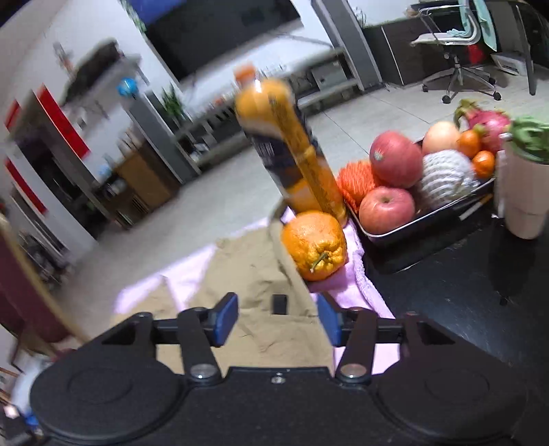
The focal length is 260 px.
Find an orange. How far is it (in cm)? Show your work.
Location: (313, 237)
Edge pixels: (292, 257), (342, 229)
Span in pixels = sqrt((342 - 292)**2 + (257 - 229)**2) = 57 px
Real span ~ 7.3 cm
Distance from the camera = focal length * real span / span in pixels = 260 * 7.3 / 57 = 33.3 cm
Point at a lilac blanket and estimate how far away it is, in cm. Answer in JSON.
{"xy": [349, 285], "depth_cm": 32.2}
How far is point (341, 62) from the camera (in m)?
1.80
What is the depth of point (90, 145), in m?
2.16
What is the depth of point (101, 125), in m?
2.05
